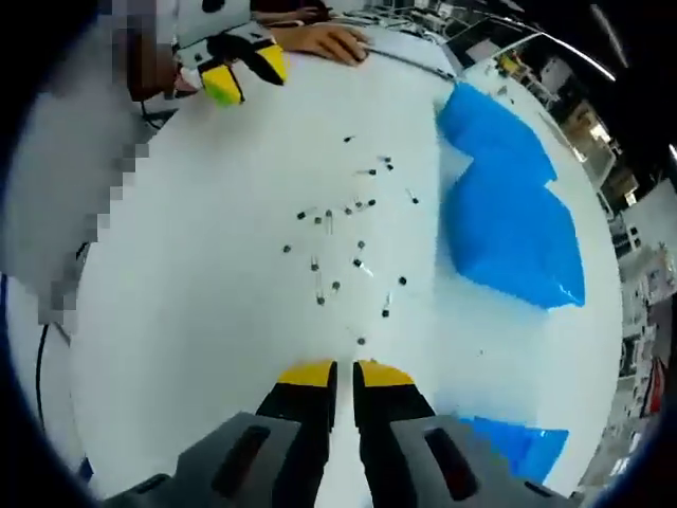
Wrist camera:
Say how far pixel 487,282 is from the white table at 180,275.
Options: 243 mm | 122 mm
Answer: 243 mm
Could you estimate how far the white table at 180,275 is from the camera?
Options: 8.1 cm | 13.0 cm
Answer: 13.0 cm
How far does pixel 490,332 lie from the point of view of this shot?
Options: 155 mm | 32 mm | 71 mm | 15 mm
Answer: 155 mm
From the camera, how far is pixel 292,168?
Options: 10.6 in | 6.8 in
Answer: 6.8 in
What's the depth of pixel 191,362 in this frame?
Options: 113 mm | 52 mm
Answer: 113 mm
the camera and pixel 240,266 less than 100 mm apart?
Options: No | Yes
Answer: No
